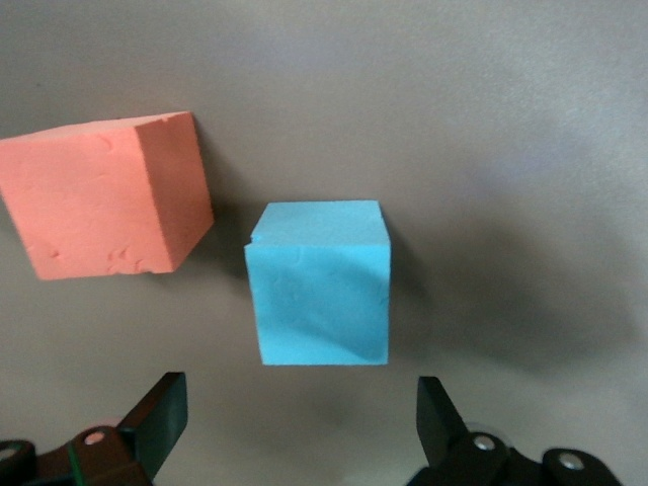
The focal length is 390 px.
The sideways correction needed to align the end effector with the block at [106, 197] is 7.5 cm left.
Viewed through the wrist-mounted camera, the block at [106, 197] is displaced vertically from the gripper's boresight by 8.2 cm up.
